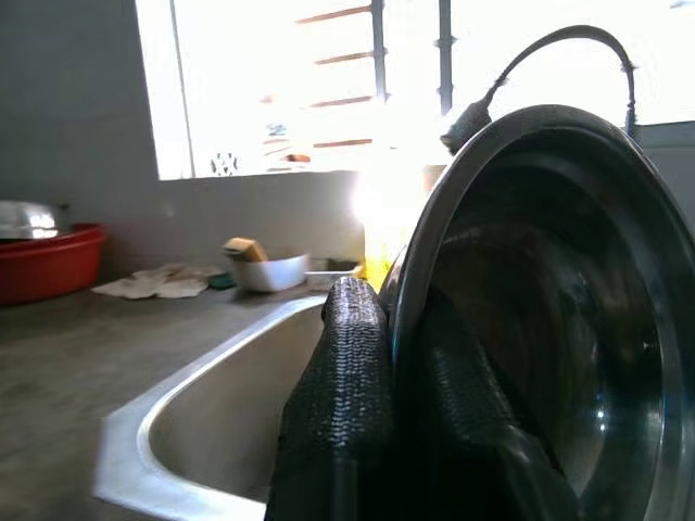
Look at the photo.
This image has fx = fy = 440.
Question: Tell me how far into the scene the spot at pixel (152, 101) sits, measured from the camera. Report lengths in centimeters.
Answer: 89.0 centimeters

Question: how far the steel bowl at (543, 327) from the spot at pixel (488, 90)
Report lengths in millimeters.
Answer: 330 millimeters

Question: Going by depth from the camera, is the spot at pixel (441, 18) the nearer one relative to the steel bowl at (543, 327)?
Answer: nope

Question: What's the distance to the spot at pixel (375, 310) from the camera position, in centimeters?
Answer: 7.9 centimeters

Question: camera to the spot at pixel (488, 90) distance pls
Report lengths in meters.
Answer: 0.430 meters

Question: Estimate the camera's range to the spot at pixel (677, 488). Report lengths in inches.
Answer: 5.6 inches

